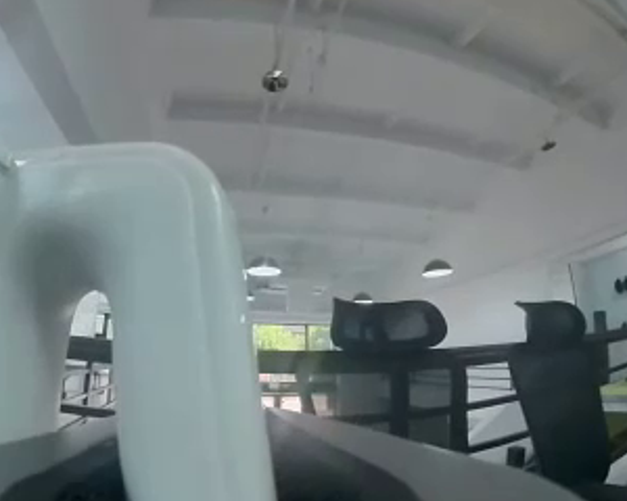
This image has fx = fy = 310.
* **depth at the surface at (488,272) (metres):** 5.36
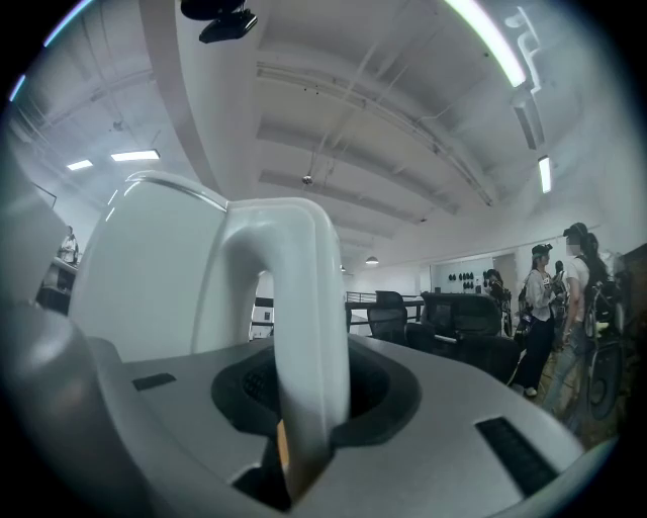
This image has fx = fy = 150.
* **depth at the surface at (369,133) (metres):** 2.10
